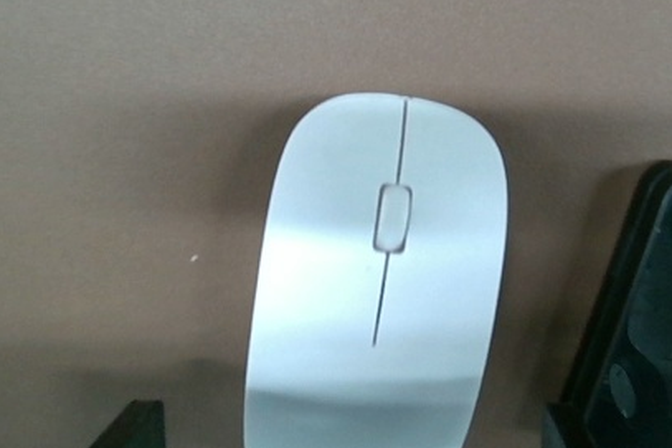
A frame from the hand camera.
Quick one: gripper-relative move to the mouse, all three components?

right 1 cm / up 3 cm / back 0 cm

